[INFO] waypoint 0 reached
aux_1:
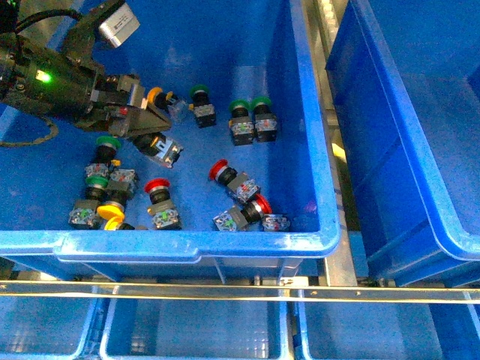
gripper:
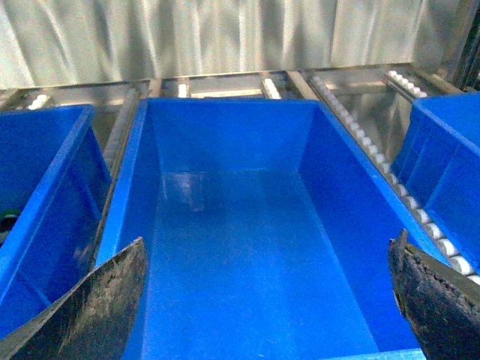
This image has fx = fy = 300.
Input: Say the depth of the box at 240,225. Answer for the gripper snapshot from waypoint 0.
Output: 56.3 centimetres
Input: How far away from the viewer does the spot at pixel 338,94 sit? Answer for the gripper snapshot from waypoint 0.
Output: 104.8 centimetres
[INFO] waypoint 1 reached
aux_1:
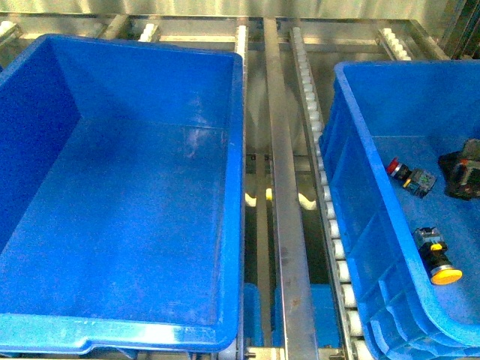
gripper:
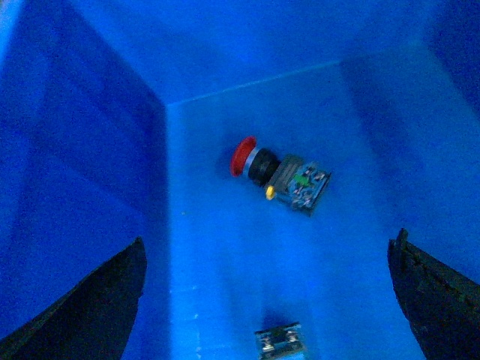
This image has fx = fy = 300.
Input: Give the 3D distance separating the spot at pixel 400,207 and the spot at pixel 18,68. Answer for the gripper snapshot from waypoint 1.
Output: 29.1 centimetres
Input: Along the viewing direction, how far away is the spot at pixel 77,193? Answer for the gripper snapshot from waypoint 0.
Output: 45.4 centimetres
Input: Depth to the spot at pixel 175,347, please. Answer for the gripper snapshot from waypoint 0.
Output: 38.4 centimetres
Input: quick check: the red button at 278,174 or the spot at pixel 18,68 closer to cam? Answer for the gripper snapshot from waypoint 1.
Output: the spot at pixel 18,68
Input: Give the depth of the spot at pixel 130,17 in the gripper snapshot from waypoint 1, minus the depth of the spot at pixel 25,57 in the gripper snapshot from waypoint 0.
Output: -65.5 centimetres
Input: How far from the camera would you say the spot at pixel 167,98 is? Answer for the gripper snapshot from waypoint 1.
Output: 35.0 centimetres
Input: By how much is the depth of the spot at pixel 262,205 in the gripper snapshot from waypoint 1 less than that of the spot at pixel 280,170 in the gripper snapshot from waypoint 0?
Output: 42.9 centimetres
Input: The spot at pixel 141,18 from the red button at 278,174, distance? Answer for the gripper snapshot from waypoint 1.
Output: 18.4 centimetres
